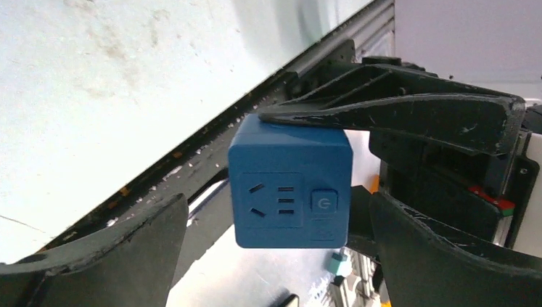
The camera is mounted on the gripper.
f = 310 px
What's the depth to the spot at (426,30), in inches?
26.2 in from the camera.

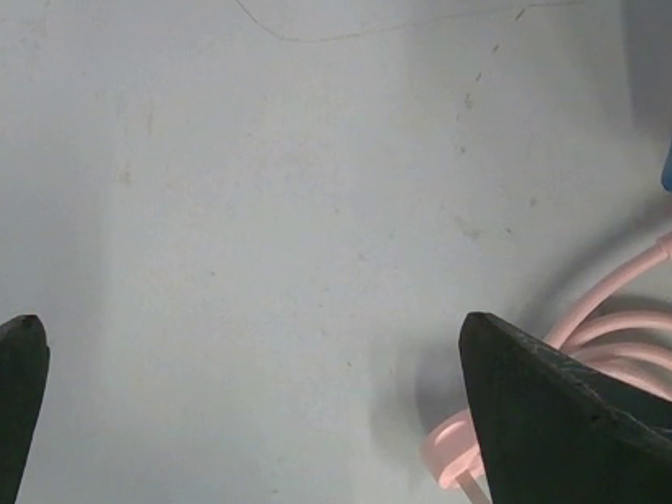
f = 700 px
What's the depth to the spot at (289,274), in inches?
13.3 in from the camera.

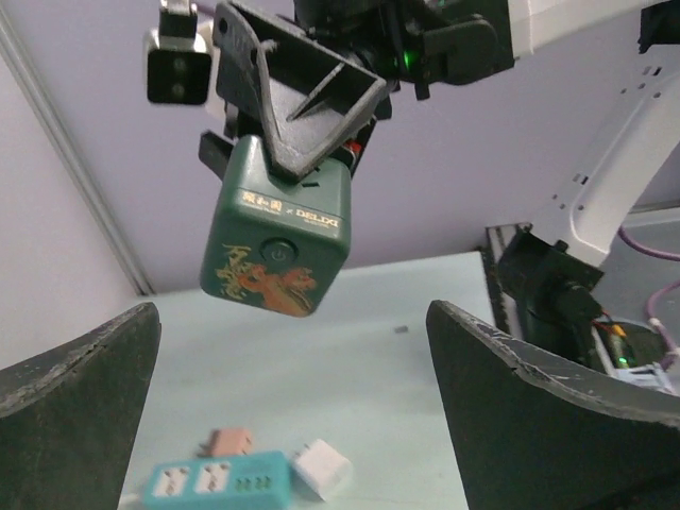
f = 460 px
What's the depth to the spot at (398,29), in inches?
12.4 in from the camera.

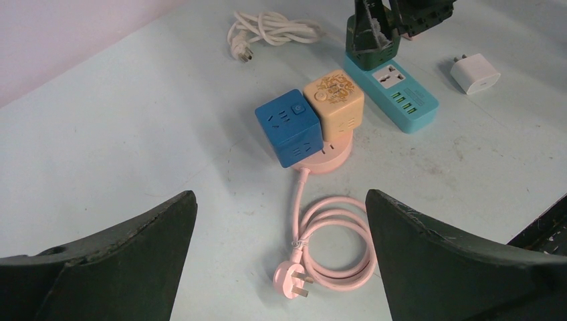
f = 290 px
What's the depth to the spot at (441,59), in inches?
17.0 in from the camera.

